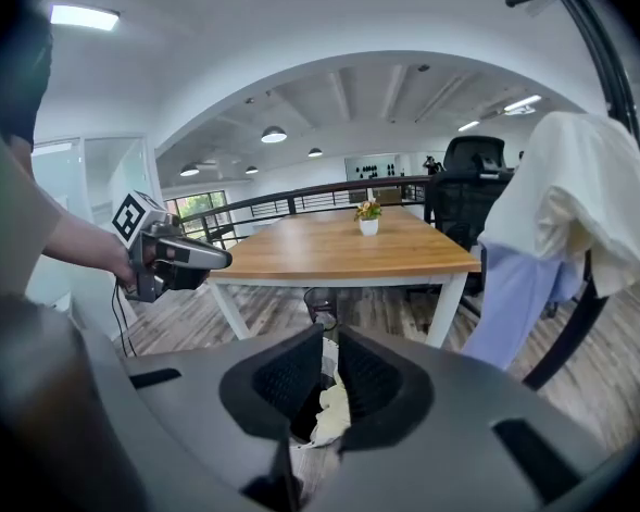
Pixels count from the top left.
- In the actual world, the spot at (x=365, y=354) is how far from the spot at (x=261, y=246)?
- ~73cm.
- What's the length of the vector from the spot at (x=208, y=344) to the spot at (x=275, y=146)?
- ~636cm.
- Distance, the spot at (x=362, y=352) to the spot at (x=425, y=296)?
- ~148cm.
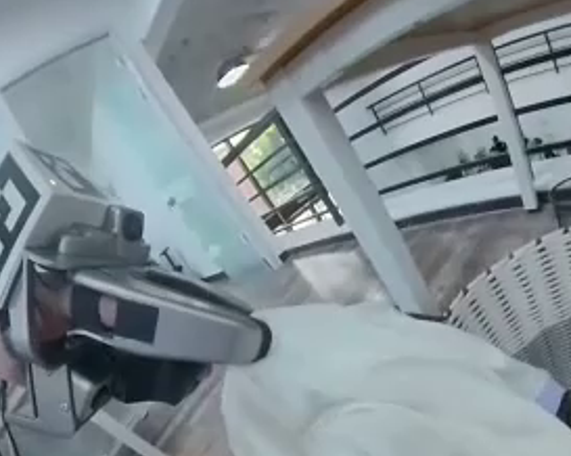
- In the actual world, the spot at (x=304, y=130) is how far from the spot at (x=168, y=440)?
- ~162cm.
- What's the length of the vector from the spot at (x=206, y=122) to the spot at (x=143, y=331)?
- ~573cm.
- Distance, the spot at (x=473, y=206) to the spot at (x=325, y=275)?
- ~91cm.
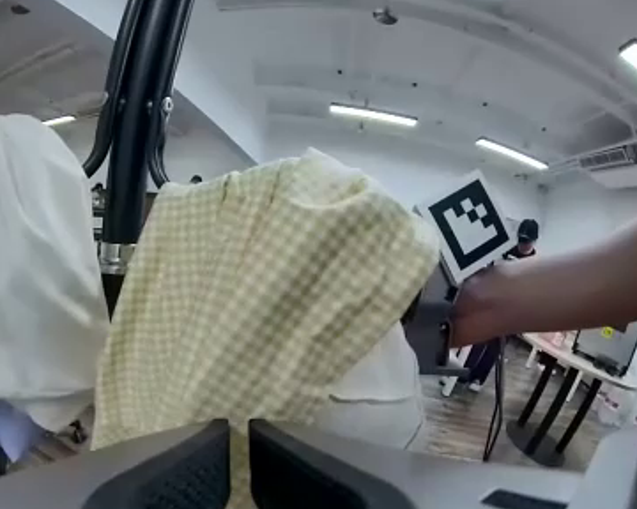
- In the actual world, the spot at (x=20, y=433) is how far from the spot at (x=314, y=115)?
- ~533cm.
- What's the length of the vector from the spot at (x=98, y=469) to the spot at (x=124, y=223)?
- ~17cm.
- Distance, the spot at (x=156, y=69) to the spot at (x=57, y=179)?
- ~13cm.
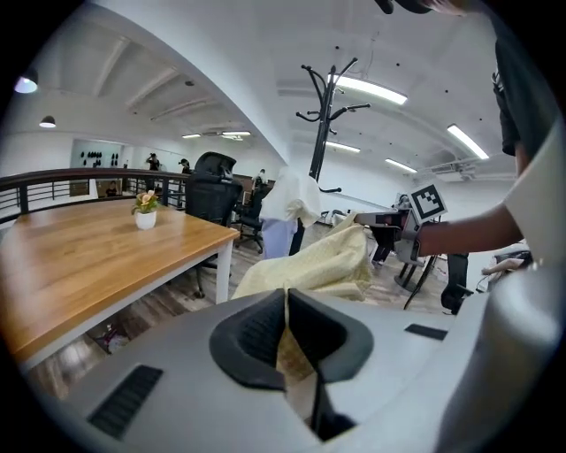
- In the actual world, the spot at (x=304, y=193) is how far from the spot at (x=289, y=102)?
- ~389cm.
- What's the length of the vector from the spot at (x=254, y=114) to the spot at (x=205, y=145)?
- ~422cm.
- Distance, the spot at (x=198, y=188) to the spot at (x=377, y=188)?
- ~588cm.
